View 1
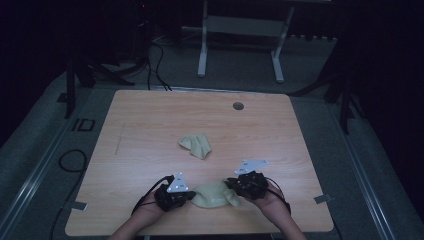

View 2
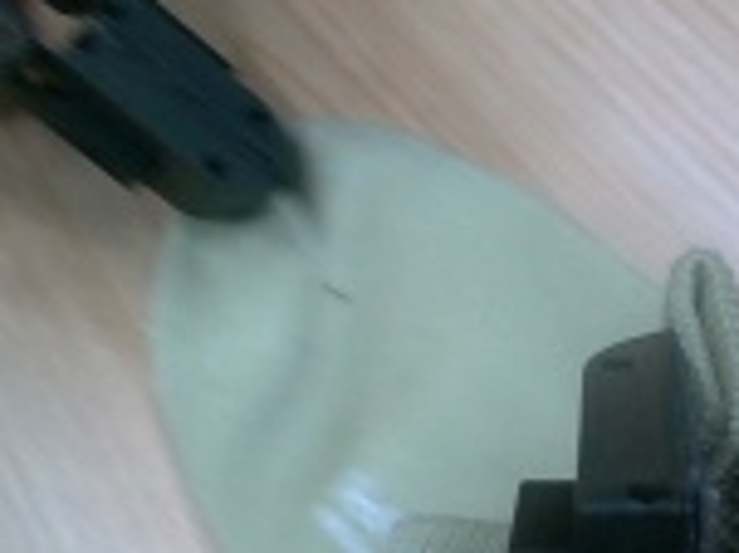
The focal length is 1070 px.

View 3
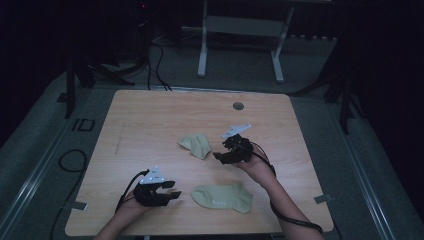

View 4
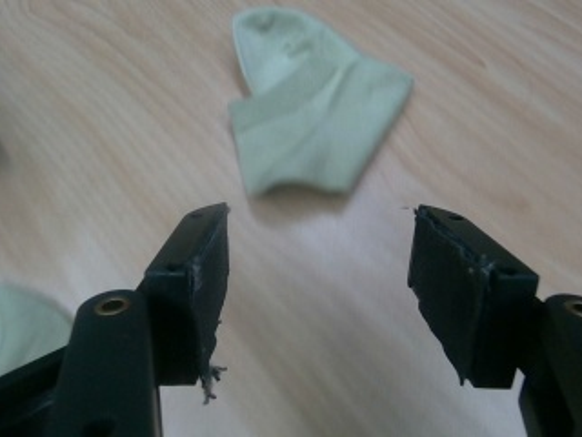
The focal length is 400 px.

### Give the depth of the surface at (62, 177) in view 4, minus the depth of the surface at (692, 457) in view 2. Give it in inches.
4.4 inches

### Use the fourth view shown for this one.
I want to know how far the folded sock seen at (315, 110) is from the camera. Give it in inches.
8.7 inches

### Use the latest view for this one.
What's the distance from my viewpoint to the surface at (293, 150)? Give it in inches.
8.3 inches

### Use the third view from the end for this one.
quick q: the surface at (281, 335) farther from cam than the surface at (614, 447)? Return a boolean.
true

